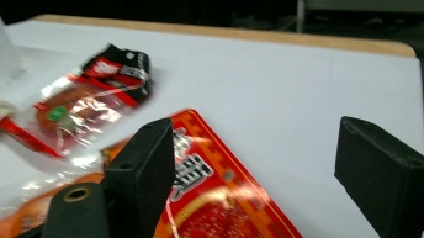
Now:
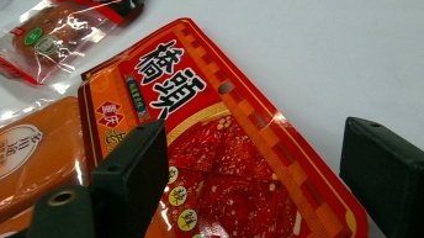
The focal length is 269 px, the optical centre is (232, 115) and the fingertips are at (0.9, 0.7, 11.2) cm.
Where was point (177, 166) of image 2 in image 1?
out of view
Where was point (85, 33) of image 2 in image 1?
[102, 113]
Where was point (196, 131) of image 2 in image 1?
[207, 209]
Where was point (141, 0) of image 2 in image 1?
[150, 86]
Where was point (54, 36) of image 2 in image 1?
[76, 114]
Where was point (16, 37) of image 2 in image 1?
[40, 112]
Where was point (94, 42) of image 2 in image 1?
[111, 121]
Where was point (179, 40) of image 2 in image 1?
[187, 128]
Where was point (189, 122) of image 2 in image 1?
[201, 202]
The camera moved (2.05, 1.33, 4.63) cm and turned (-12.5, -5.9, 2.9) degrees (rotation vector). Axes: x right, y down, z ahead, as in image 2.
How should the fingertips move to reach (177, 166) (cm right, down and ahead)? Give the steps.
Match in image 1: out of view, so can't triangulate
Estimated depth ≈ 12.0 cm
Right of the camera = (x - centre x) · depth / focal length = (177 - 232) · 12.0 / 269 = -2.5 cm
Down from the camera = (y - centre y) · depth / focal length = (166 - 115) · 12.0 / 269 = 2.3 cm
Offset = (right, down, depth) - fingertips = (-2.5, 2.3, 12.0) - (0.9, 0.7, 11.2) = (-3.4, 1.6, 0.8) cm
Between the fingers? no
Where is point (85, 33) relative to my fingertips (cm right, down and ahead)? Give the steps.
Match in image 1: (102, 113)
Lens distortion: small
Corrected for the turn = (102, 113) rotated by (12.5, 5.9, -2.9) degrees = (131, 60)
Disparity in x = 131 - 85 = 46 px
Pixels from centre = 131 - 232 = -101 px
Depth = (focal length · move right - pixels from centre · move ahead) / disparity = (269 · 2.05 - (-101) · 4.63) / 46 = (551.45 - (-467.63)) / 46 = 1019.08 / 46 = 22.2 cm
Right of the camera = (x - centre x) · depth / focal length = (85 - 232) · 22.2 / 269 = -12.1 cm
Down from the camera = (y - centre y) · depth / focal length = (33 - 115) · 22.2 / 269 = -6.8 cm
Offset = (right, down, depth) - fingertips = (-12.1, -6.8, 22.2) - (0.9, 0.7, 11.2) = (-13.0, -7.5, 11.0) cm
Between the fingers? no
